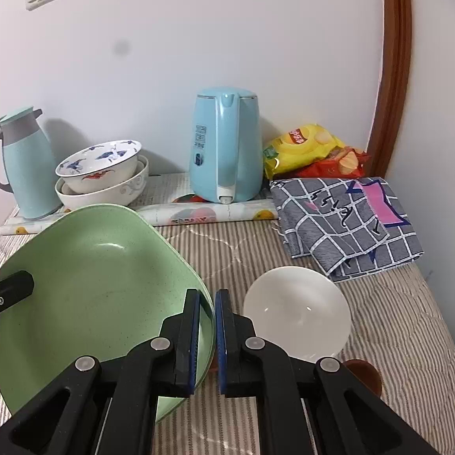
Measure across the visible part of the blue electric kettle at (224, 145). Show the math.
Real size ≈ 12.7 cm
Endpoints: (191, 145), (262, 145)
Size in pixels = 262 - 191 = 71 px
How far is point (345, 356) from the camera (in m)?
0.242
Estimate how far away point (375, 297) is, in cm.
29.8
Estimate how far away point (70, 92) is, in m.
0.410
